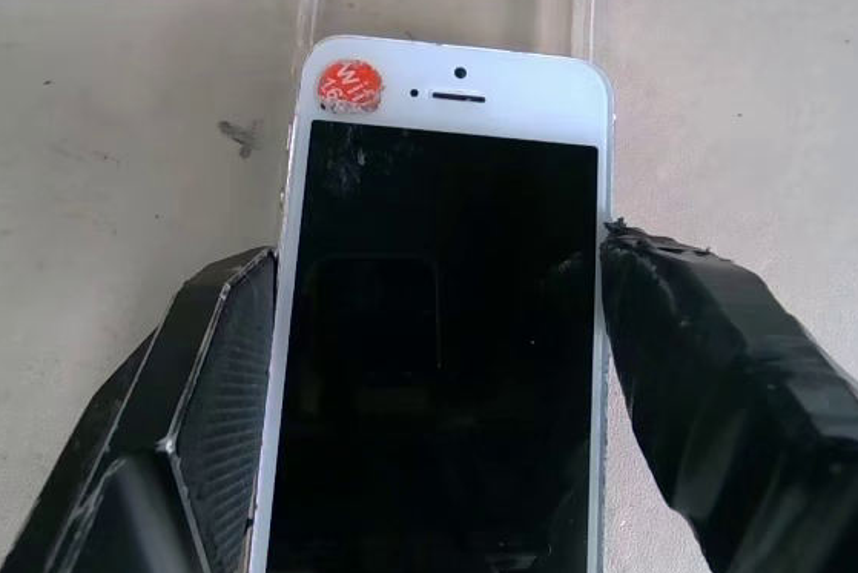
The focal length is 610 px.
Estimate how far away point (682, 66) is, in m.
0.119
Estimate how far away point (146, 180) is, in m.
0.108
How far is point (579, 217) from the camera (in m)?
0.101
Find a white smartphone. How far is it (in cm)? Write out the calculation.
Pixel: (433, 449)
Opposite edges: (277, 307), (600, 317)
Apparent size = √((600 - 277)² + (317 - 307)²) = 323 px
Actual size ≈ 5.2 cm
Depth = focal length · actual size / apparent size = 610 · 5.2 / 323 = 9.8 cm
